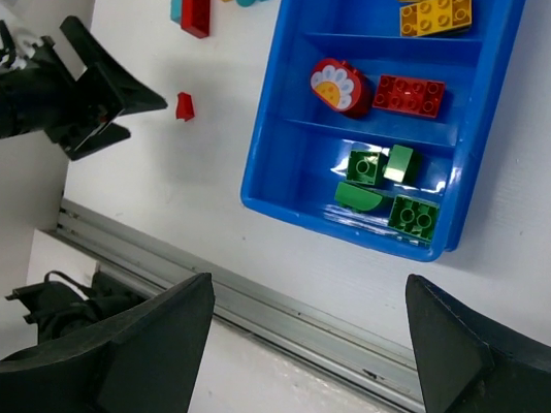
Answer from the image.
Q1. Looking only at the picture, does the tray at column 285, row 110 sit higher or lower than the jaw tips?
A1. The tray at column 285, row 110 is higher in the picture.

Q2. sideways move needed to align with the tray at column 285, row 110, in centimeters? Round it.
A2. Around 3 cm left.

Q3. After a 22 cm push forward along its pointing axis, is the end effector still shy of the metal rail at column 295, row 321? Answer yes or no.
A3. No

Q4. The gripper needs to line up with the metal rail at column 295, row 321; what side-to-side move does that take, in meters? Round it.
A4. Roughly 0.03 m left for the metal rail at column 295, row 321.

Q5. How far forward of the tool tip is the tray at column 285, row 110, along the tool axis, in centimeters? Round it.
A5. Around 26 cm to go.

